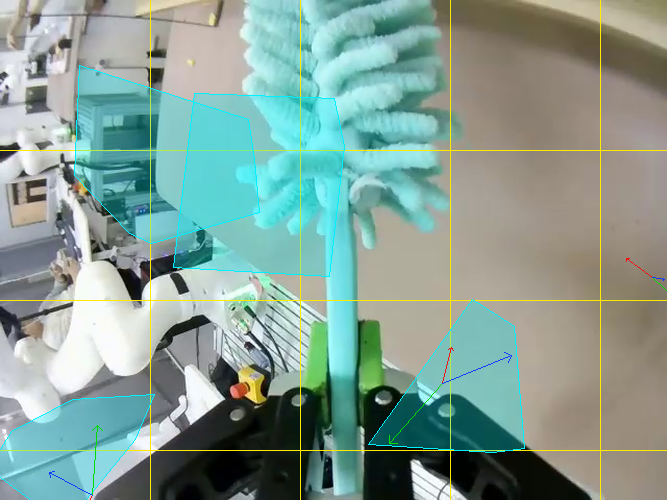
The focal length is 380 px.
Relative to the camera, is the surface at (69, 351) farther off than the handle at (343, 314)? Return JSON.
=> {"estimate": true}
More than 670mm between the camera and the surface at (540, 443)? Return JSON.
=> {"estimate": false}
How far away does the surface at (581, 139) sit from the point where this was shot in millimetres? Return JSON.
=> {"estimate_mm": 277}
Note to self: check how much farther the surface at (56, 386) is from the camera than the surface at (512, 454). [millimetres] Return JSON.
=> {"estimate_mm": 614}
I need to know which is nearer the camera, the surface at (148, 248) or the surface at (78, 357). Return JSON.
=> {"estimate": "surface at (78, 357)"}
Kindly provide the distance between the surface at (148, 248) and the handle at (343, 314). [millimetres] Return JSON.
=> {"estimate_mm": 2519}
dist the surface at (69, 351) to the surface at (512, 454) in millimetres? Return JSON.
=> {"estimate_mm": 900}
